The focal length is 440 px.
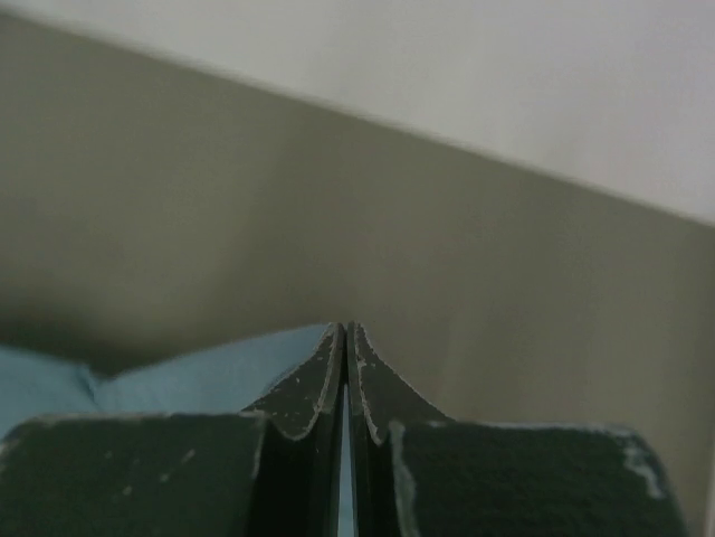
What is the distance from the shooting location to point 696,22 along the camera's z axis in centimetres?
24.3

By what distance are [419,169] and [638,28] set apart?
0.644ft

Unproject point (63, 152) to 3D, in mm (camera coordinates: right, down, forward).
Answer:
(-278, -113, 408)

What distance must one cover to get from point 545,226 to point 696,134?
0.129 m

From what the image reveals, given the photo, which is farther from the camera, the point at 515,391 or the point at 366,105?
the point at 366,105

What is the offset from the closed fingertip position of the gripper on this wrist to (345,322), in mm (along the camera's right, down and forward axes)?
(-6, 24, 234)

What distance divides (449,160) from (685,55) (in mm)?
191

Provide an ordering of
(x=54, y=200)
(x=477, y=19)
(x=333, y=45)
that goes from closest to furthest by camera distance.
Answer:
1. (x=477, y=19)
2. (x=333, y=45)
3. (x=54, y=200)

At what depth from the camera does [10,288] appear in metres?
0.382

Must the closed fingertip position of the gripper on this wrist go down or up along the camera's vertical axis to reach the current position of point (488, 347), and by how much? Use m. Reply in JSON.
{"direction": "down", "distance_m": 0.045}

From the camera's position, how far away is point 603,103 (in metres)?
0.323

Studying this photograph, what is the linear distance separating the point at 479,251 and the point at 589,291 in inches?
4.15

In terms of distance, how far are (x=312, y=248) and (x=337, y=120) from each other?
0.130 meters

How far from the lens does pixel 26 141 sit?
0.410m

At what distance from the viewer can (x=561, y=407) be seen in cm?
37.3

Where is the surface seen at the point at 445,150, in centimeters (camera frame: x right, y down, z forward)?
(8.4, -11.6, 41.8)

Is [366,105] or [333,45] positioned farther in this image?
[366,105]

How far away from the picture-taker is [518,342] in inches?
15.09

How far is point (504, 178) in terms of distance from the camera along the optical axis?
41.4cm

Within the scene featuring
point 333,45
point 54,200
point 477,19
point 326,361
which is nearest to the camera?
point 326,361

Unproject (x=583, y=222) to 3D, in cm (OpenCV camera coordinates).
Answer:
(21.2, -4.7, 40.8)

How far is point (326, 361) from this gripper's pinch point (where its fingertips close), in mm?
43

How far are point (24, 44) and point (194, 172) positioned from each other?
0.224 metres

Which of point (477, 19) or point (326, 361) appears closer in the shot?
point (326, 361)

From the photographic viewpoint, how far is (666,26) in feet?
0.819

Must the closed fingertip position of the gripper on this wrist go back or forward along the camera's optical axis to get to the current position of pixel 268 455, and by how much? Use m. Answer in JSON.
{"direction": "back", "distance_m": 0.116}

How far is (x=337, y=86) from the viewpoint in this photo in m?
0.409
